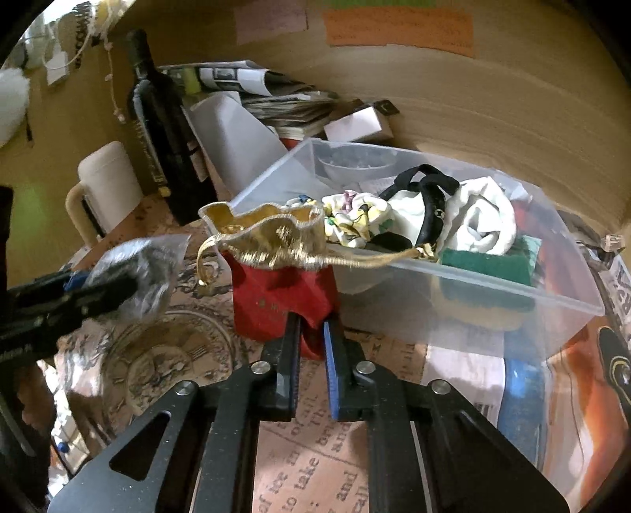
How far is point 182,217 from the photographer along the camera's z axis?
295 millimetres

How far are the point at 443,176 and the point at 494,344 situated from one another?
0.118 metres

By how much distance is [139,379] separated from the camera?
0.132 metres

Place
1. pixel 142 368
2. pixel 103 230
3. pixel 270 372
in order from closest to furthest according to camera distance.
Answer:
1. pixel 270 372
2. pixel 142 368
3. pixel 103 230

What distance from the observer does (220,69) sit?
221 millimetres

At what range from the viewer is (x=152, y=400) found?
0.121 m

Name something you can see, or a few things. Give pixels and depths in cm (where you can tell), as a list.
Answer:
- clear plastic bin (513,300)
- wooden side wall (592,118)
- green-topped sponge (485,268)
- black band (430,213)
- floral scrunchie (355,221): 13.6 cm

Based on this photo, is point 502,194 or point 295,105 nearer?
point 502,194

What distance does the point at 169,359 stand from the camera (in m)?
0.149

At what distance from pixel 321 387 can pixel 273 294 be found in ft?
0.221

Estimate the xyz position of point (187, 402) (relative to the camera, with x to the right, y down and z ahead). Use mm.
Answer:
(-36, 42, 57)

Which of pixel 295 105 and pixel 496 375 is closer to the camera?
pixel 496 375

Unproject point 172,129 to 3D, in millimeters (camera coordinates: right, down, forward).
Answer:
(-164, -159, 227)

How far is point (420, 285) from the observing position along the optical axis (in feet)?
0.347

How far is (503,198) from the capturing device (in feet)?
0.394

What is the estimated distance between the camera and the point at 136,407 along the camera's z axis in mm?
115

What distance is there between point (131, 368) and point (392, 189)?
254 millimetres
